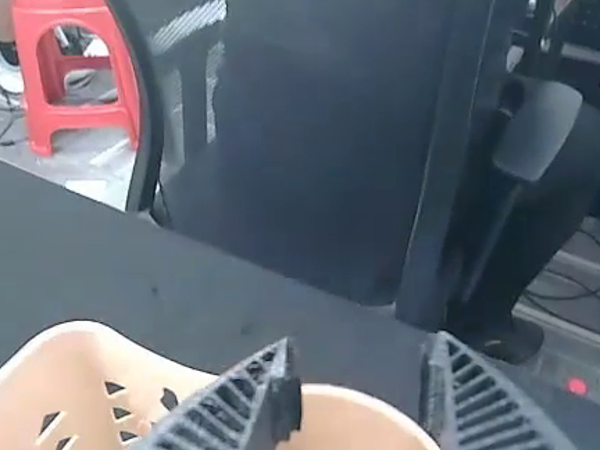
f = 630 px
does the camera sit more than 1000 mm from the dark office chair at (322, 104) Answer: Nope.
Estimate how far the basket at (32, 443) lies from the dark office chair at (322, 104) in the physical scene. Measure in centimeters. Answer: 46.2 cm.
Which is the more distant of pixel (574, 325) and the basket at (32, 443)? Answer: Pixel (574, 325).
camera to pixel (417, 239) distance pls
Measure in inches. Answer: 26.6 in.
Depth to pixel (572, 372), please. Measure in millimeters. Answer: 1120 mm.
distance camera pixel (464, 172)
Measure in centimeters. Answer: 61.6 cm.
